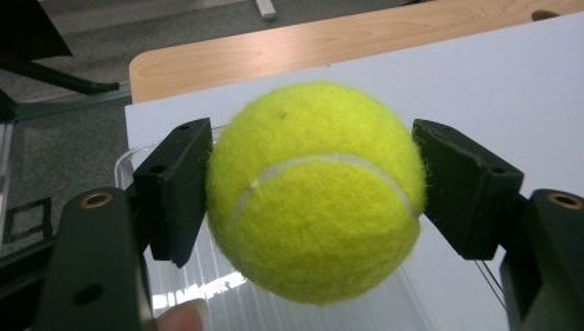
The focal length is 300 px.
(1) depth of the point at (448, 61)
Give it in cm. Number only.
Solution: 32.6
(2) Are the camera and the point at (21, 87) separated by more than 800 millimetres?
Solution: yes
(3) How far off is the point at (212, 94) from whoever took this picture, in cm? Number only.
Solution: 28.3
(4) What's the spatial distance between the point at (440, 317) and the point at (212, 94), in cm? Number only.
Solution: 25.6
